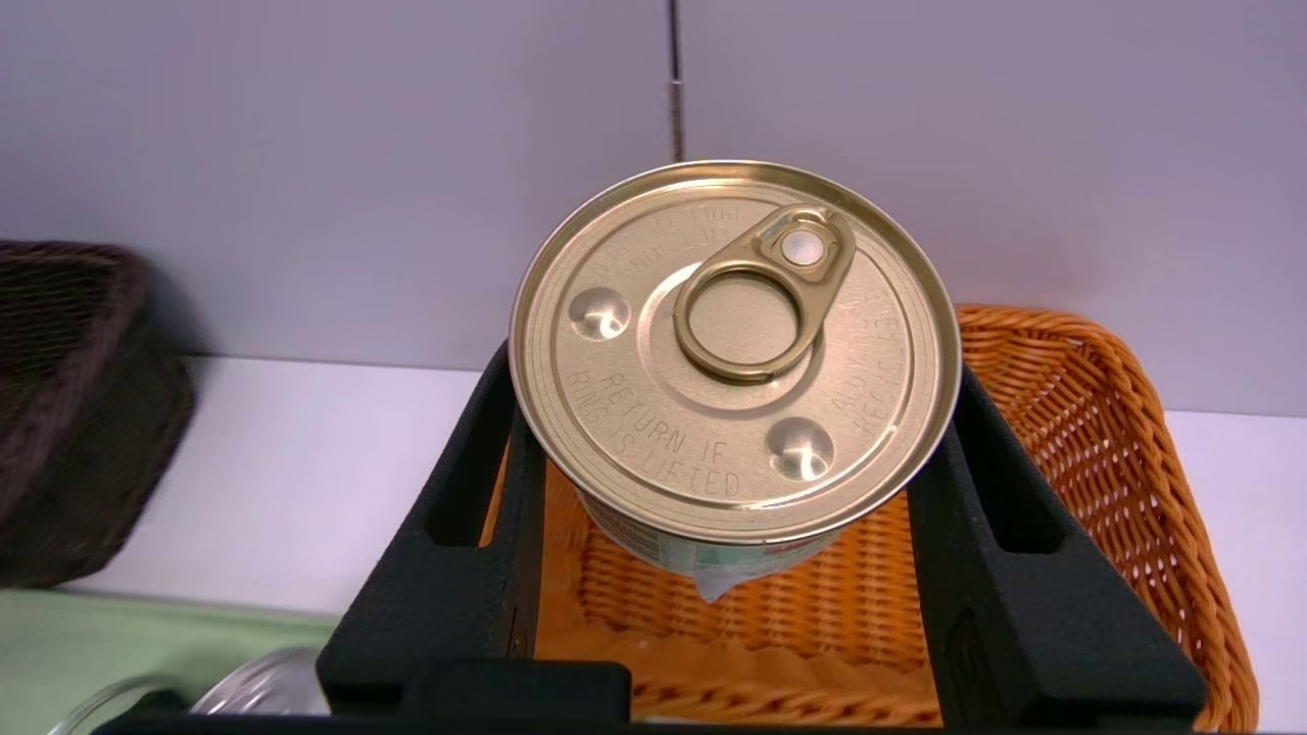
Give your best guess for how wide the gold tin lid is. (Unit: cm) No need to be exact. 7 centimeters
